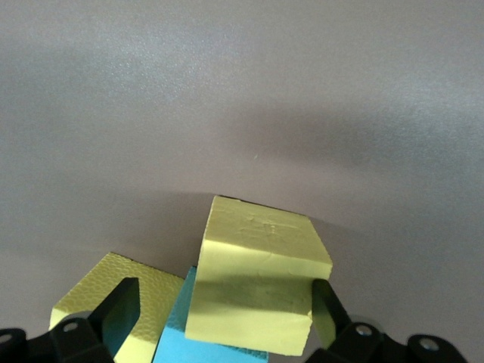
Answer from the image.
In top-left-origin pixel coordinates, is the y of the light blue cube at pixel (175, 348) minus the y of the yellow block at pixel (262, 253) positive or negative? positive
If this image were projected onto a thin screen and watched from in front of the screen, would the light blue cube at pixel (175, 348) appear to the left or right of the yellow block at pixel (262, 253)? left
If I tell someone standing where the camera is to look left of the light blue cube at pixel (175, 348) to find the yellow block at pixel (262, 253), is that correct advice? no
